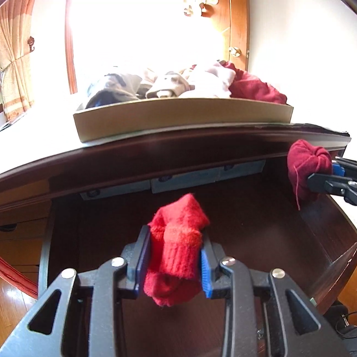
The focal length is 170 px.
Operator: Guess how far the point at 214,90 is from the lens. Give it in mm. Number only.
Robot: 193
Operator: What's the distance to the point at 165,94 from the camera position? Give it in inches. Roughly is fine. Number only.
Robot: 7
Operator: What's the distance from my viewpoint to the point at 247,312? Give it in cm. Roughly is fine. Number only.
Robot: 4
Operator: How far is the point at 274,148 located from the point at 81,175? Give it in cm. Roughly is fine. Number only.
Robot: 24
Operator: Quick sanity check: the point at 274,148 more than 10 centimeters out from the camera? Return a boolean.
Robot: True
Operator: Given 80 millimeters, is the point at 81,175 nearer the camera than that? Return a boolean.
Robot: False
